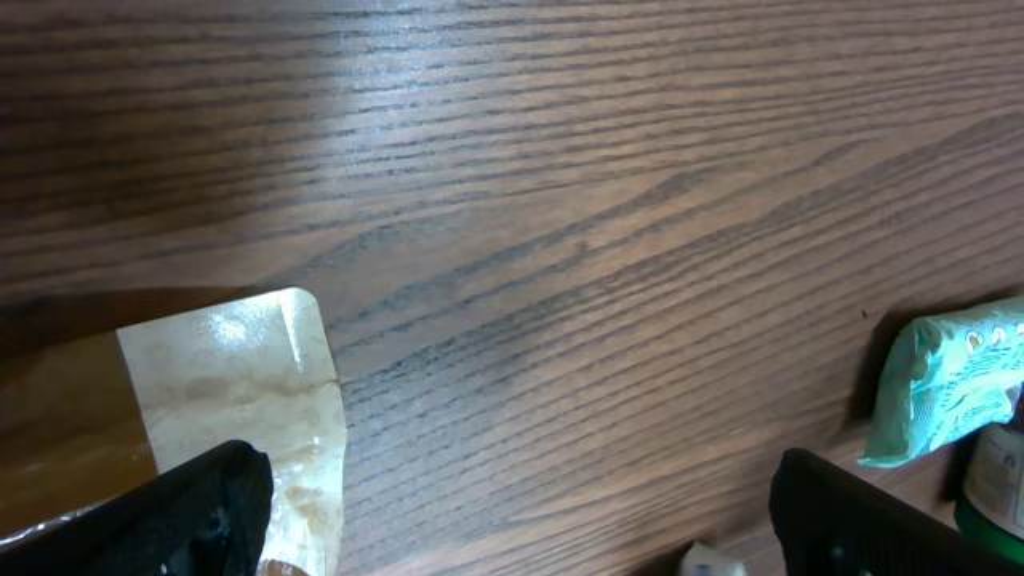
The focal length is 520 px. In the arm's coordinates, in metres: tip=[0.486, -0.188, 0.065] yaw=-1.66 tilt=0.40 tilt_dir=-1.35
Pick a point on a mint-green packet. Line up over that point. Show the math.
Mint-green packet: pixel (954, 365)
Spot straight below the gripper: (424, 329)
Offset right in the image ≈ 0.228 m
Offset up in the image ≈ -0.042 m
Image right, in the arm's axes = (cos(yaw), sin(yaw)) = (cos(-1.66), sin(-1.66)) = (-0.089, -0.996)
Image up, in the arm's axes = (-sin(yaw), cos(yaw)) = (0.996, -0.089)
Move = offset right × image right + offset up × image up = 0.228 × (-0.089, -0.996) + (-0.042) × (0.996, -0.089) = (-0.062, -0.223) m
New position = tip + move = (0.486, -0.188) + (-0.062, -0.223) = (0.424, -0.411) m
Length of the move = √((-0.062)² + (-0.223)²) = 0.231 m
Lined up before the move (within 0.02 m)? 0.231 ≥ 0.02, so no
